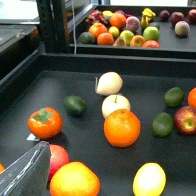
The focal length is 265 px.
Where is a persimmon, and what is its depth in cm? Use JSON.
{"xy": [45, 123], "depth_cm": 71.0}
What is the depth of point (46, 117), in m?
0.719
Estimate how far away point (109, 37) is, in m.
1.395
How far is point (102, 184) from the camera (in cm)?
60.3
